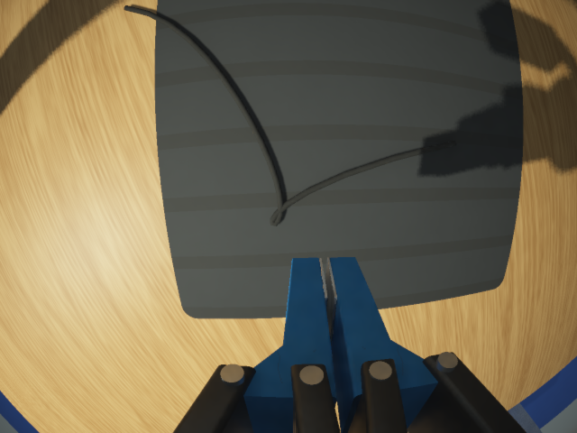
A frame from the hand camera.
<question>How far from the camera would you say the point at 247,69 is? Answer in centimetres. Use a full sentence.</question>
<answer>The point at 247,69 appears at a camera distance of 16 cm.</answer>
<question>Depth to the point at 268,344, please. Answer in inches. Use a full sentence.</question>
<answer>The distance between the lens and the point at 268,344 is 9 in.</answer>
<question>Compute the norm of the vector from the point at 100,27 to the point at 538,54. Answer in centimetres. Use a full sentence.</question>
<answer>Between the point at 100,27 and the point at 538,54, the distance is 37 cm.</answer>
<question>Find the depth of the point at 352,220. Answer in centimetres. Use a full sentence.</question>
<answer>The point at 352,220 is at a depth of 19 cm.</answer>
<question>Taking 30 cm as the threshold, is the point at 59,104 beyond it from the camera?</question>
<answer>no</answer>
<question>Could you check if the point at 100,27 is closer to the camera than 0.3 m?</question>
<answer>yes</answer>
